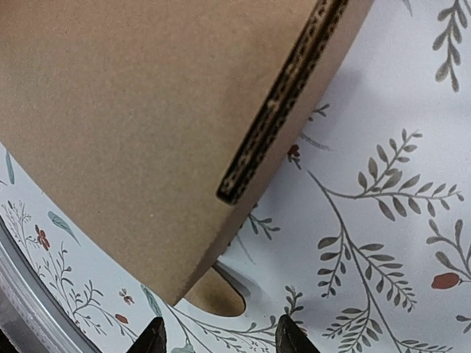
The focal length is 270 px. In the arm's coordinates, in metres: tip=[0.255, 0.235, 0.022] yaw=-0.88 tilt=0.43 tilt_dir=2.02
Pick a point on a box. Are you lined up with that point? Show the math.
Box: pixel (145, 111)
Going straight down, the gripper lands at: (234, 307)
Error right in the image ≈ -0.009 m
Error up in the image ≈ 0.079 m
Image right, in the arm's axes = (cos(yaw), sin(yaw)) = (cos(-0.88), sin(-0.88)) = (0.637, -0.771)
Image up, in the arm's axes = (-sin(yaw), cos(yaw)) = (0.771, 0.637)
Move = error right × image right + error up × image up = -0.009 × (0.637, -0.771) + 0.079 × (0.771, 0.637) = (0.055, 0.057) m
Target = tip + move = (0.255, 0.235) + (0.055, 0.057) = (0.310, 0.292) m
Distance to move = √(0.055² + 0.057²) = 0.079 m
Lined up (within 0.02 m)? 0.079 ≥ 0.02, so no
